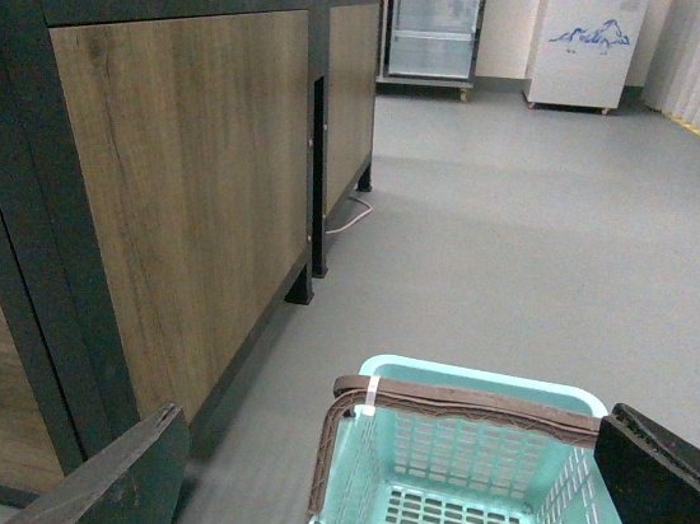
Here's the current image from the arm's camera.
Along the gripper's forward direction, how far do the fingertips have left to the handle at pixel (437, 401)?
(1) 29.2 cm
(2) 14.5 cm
1
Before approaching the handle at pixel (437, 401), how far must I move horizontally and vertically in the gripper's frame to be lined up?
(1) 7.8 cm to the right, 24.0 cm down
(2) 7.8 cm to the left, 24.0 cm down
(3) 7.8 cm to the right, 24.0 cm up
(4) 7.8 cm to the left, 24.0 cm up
1
